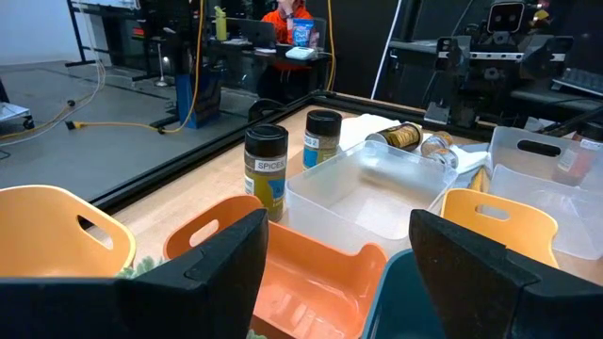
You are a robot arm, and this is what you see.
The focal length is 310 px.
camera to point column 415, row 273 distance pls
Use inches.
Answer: Approximately 8.2 in.
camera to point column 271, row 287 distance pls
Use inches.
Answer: Approximately 10.4 in.
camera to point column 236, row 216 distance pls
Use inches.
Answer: Approximately 11.3 in.
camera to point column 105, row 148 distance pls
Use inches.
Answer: Approximately 95.7 in.
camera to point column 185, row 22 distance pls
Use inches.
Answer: Approximately 88.8 in.
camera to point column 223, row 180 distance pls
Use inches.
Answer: Approximately 16.7 in.
